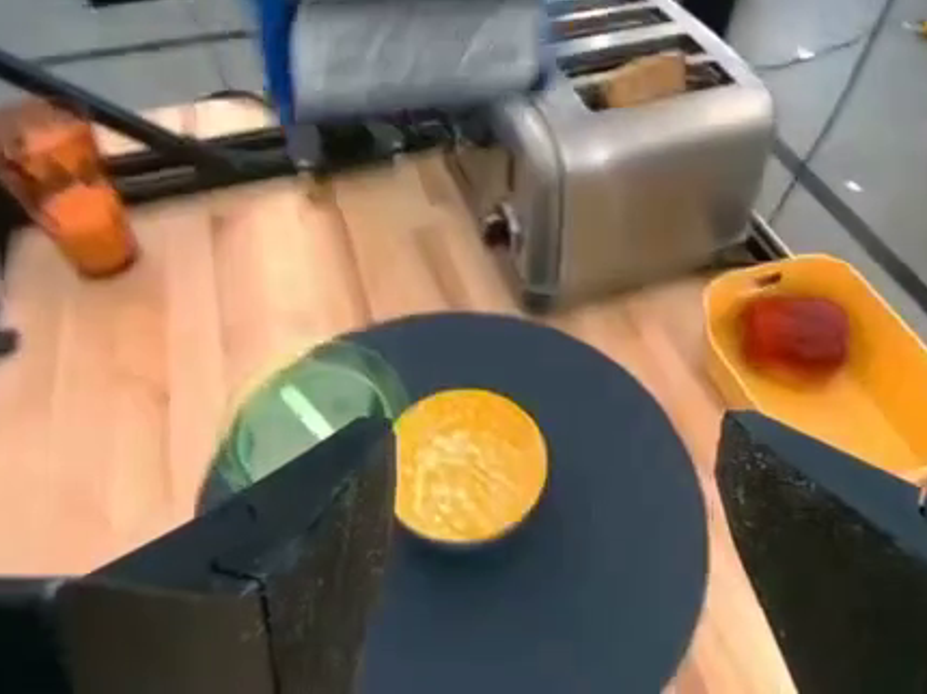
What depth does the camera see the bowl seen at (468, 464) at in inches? 19.9 inches
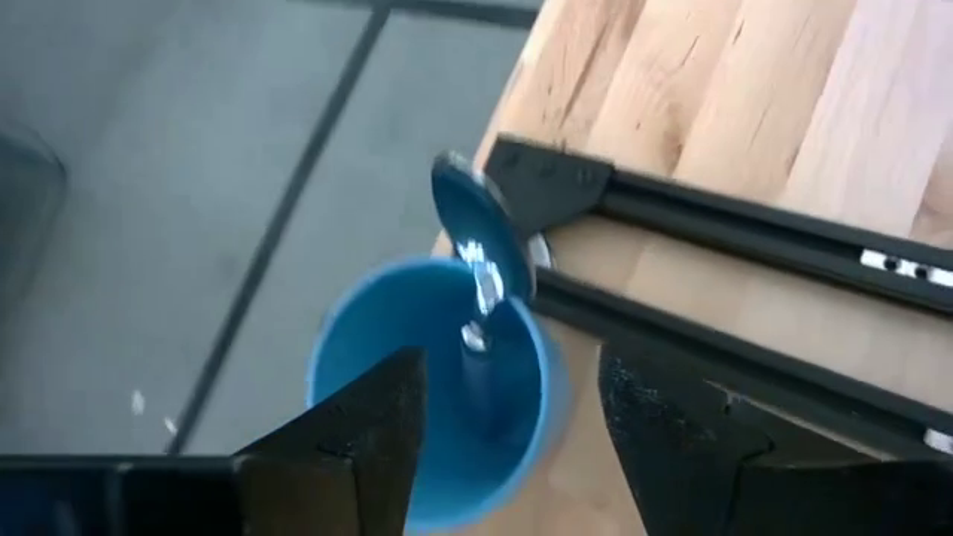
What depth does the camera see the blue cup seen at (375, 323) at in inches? 6.5 inches
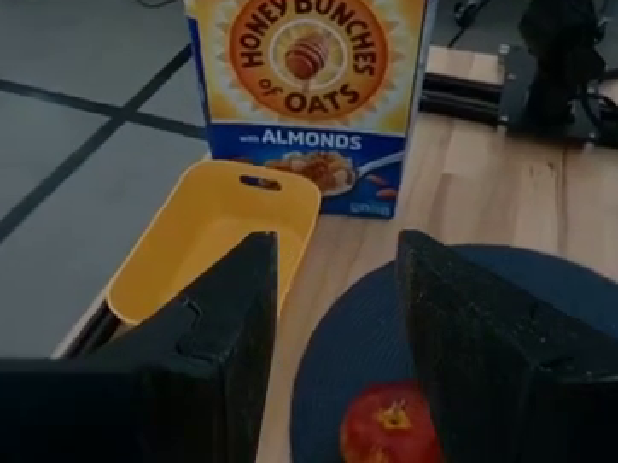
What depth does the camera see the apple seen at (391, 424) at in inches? 14.7 inches
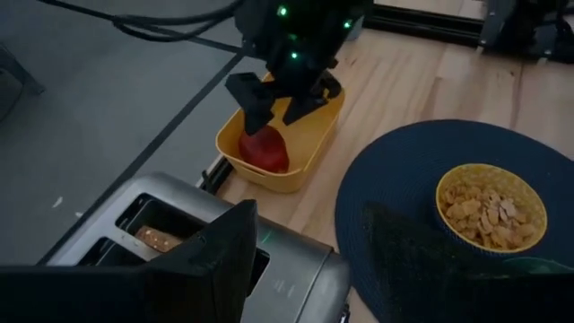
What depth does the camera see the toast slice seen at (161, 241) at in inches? 8.6 inches
